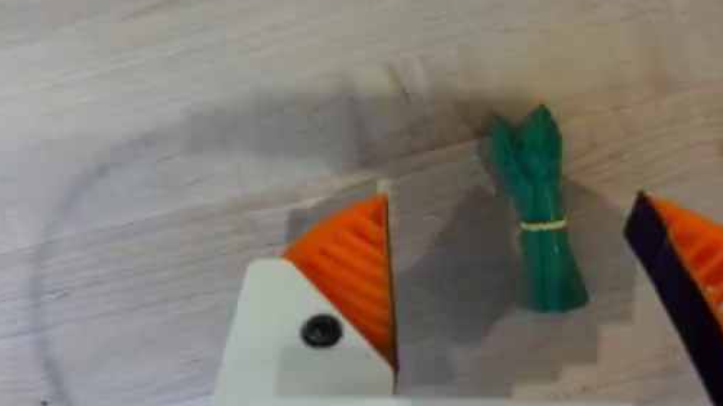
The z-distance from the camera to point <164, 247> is 20.8 centimeters.
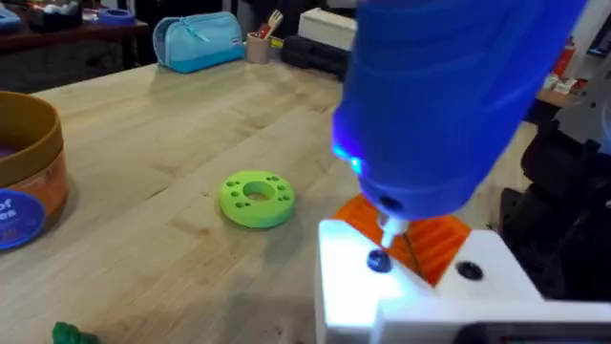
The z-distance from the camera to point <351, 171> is 52.7 centimeters.
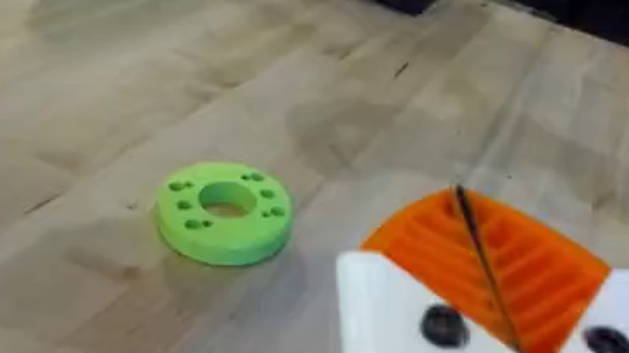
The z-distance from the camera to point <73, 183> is 43.6 centimeters.
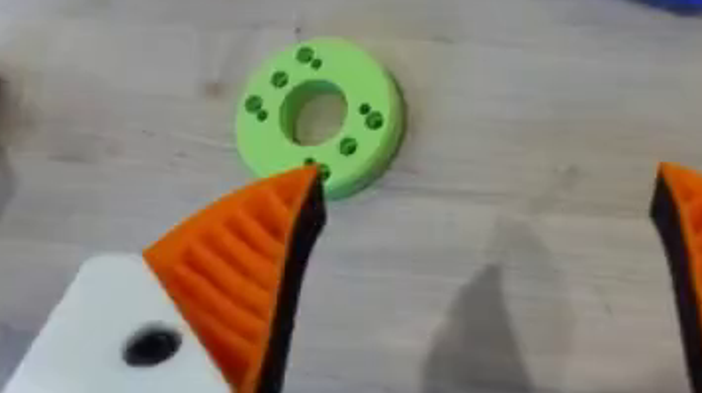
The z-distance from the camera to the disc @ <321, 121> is 33.1 centimeters.
